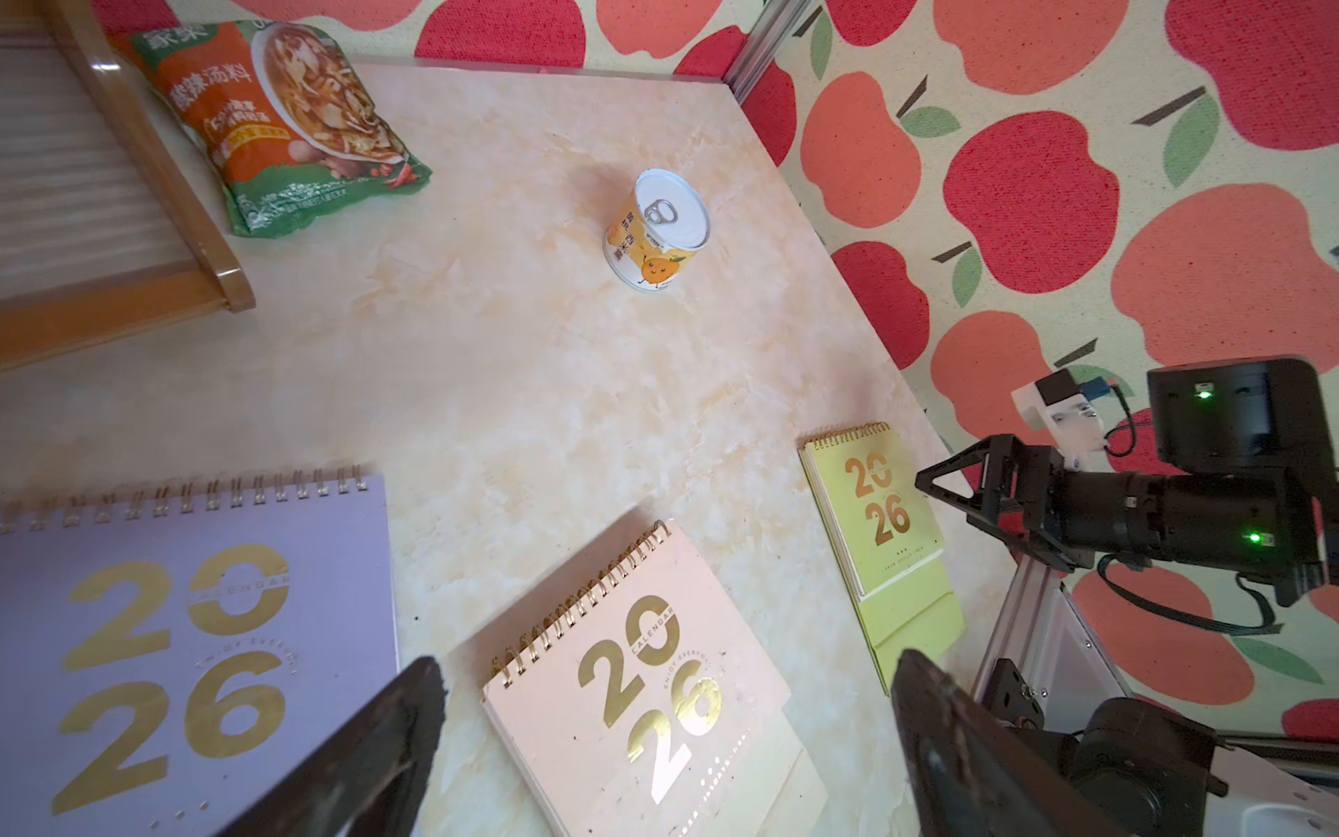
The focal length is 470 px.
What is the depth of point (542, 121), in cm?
43.5
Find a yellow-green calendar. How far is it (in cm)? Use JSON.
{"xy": [881, 524], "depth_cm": 45.8}
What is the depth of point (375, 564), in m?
0.241
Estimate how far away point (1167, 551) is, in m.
0.301
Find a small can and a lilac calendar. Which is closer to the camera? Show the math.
Small can: at (657, 231), depth ≈ 37.0 cm
Lilac calendar: at (197, 614), depth ≈ 20.4 cm
Comparison: 20.4 < 37.0
Answer: lilac calendar
